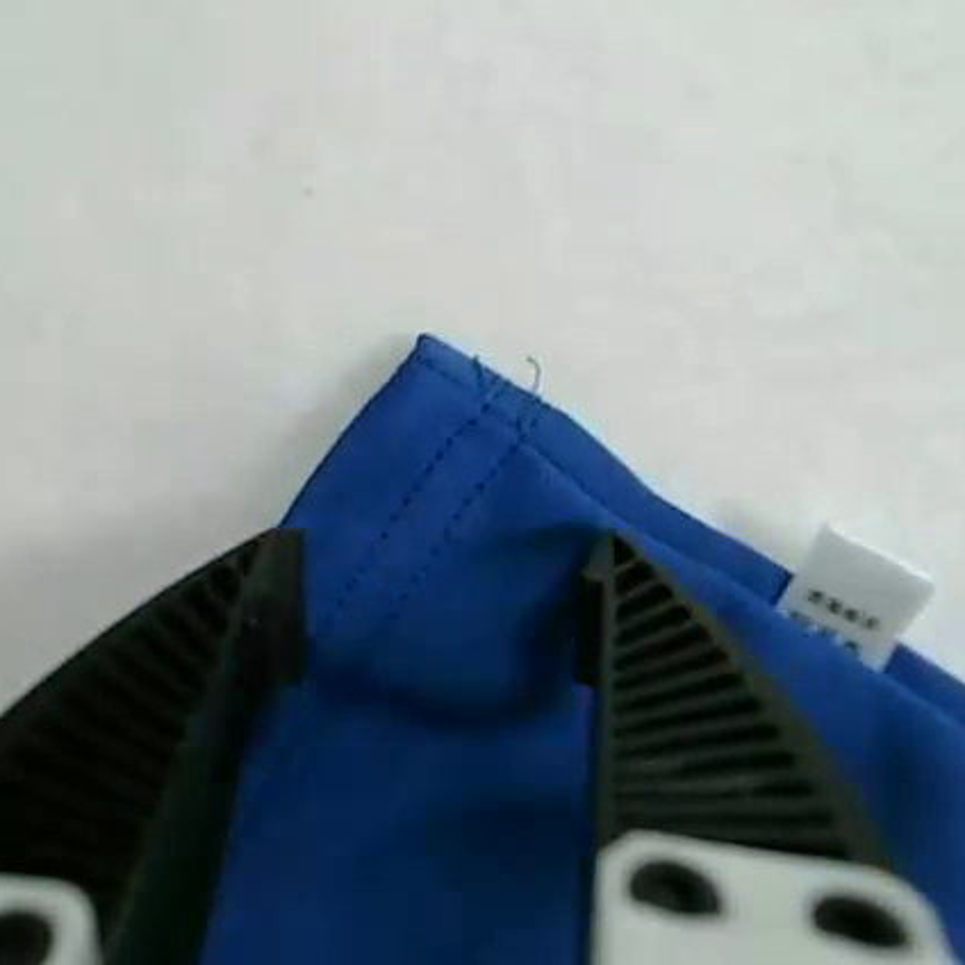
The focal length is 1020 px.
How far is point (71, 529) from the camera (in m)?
0.143
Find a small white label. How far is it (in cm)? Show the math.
Position in the image: (854, 595)
Opposite edges: (801, 563), (907, 627)
Apparent size = √((907 - 801)² + (627 - 563)²) = 124 px
True size ≈ 1.6 cm
Depth = focal length × true size / apparent size = 1020 × 1.6 / 124 = 13.2 cm
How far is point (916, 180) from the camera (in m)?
0.145
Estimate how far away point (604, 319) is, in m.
0.144
